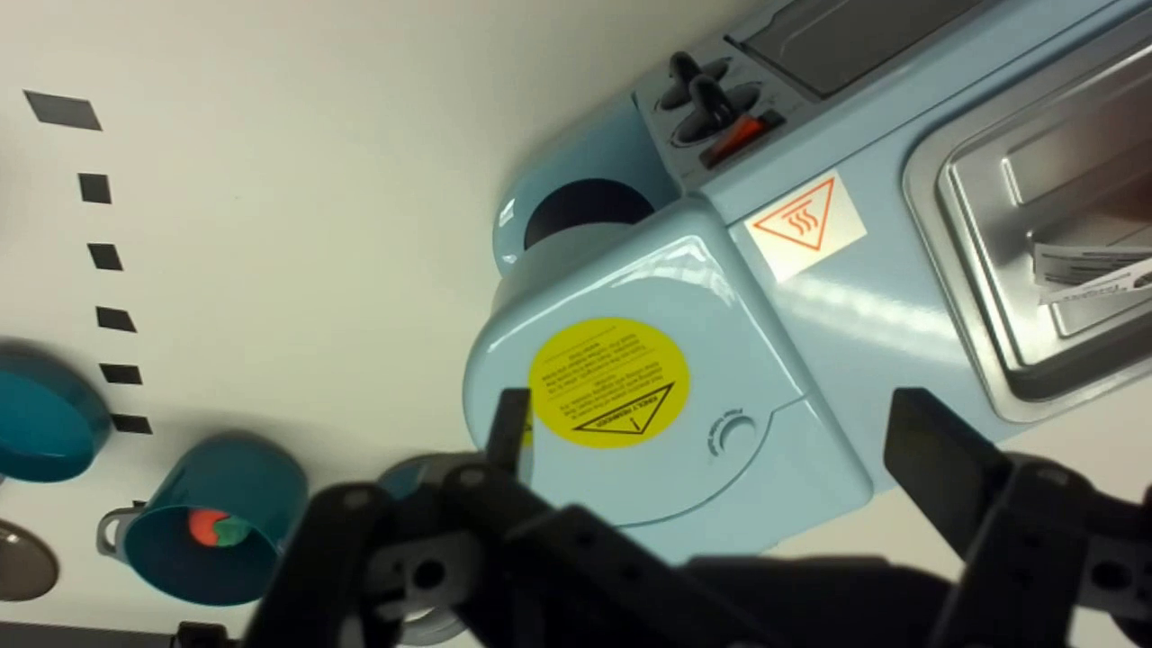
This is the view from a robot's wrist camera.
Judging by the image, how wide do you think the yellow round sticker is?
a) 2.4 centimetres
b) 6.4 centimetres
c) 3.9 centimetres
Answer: b)
